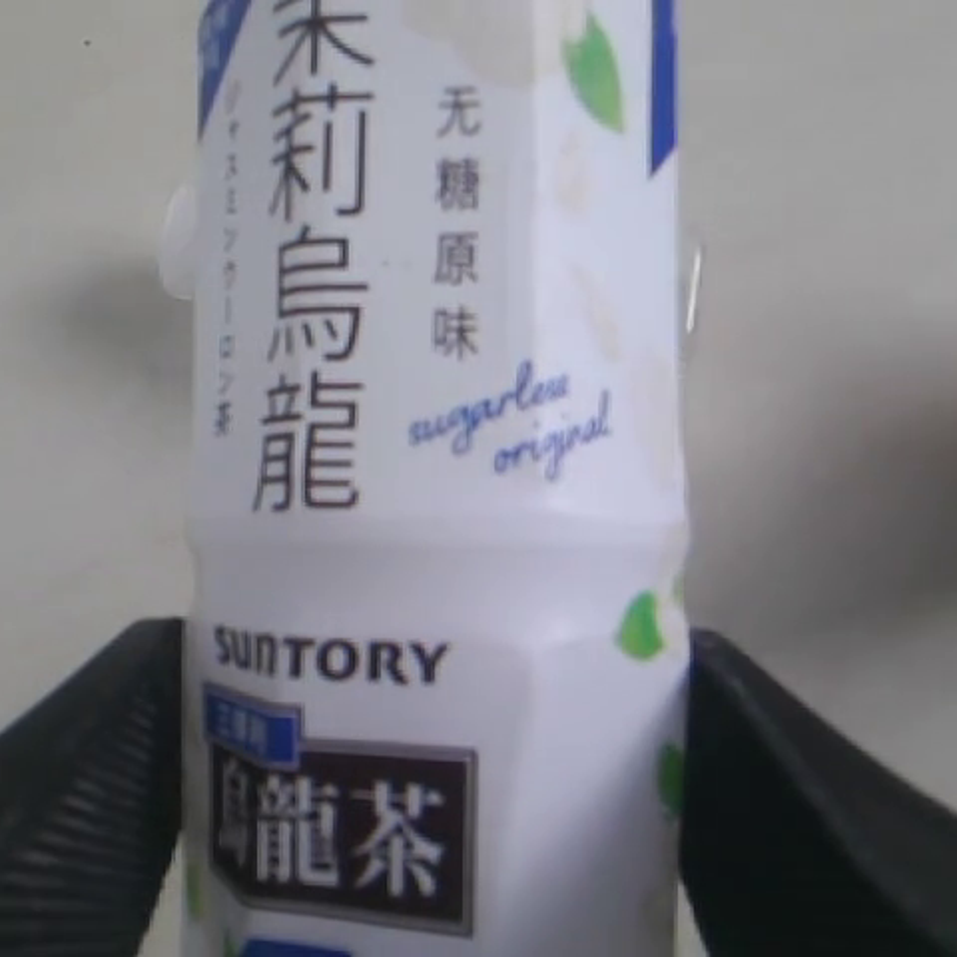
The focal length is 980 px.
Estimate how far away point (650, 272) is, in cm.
10.8
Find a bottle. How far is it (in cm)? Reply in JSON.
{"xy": [437, 633], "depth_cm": 9.3}
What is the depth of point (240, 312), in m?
0.107
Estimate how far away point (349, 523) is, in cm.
9.6
